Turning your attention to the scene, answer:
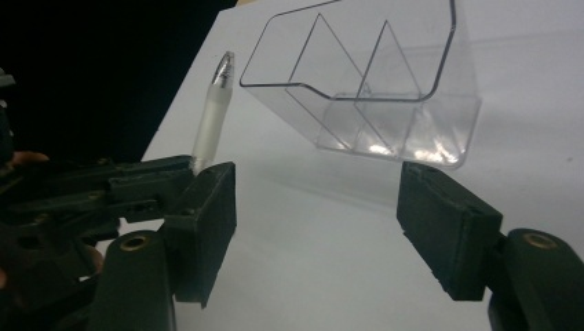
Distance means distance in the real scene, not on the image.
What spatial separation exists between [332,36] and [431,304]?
0.180m

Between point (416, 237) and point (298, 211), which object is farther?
point (298, 211)

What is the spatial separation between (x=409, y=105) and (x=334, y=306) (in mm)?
149

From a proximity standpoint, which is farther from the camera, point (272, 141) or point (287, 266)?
point (272, 141)

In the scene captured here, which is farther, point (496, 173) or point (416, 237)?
point (496, 173)

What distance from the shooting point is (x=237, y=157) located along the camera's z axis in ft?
1.131

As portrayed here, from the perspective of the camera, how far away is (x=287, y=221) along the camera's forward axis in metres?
0.267

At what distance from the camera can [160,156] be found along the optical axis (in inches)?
18.15

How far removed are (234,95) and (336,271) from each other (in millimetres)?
272

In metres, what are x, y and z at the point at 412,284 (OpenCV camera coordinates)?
(0.076, 0.075, 0.187)

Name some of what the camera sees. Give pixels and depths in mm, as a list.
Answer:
- pen (212, 113): 141 mm

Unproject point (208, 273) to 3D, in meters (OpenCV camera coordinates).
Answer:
(-0.020, 0.026, 0.072)

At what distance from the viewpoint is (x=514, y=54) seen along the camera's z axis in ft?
0.662

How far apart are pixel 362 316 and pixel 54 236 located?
0.594 ft

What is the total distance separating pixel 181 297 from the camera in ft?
0.225

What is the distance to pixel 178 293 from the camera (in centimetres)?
6.8

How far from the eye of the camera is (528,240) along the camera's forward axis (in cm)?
6.4

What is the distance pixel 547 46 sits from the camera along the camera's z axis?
0.629 ft
